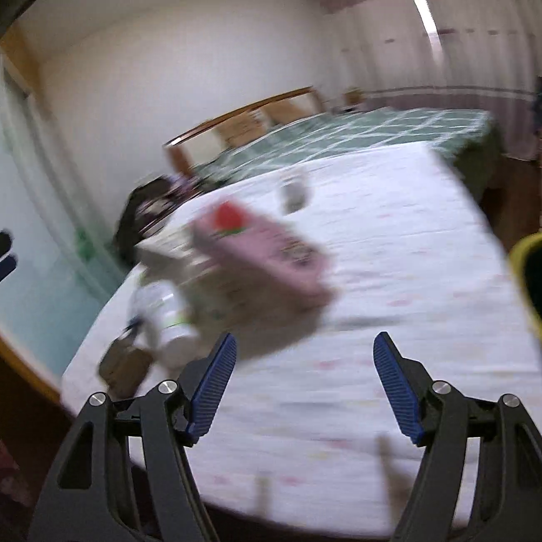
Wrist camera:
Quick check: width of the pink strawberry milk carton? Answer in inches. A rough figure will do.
2 inches.
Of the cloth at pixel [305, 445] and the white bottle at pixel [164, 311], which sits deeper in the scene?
The white bottle.
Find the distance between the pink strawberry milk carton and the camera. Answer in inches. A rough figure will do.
8 inches.
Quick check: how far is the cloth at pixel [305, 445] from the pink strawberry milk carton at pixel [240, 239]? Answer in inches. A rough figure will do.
6 inches.
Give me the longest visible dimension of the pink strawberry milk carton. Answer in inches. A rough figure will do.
5 inches.
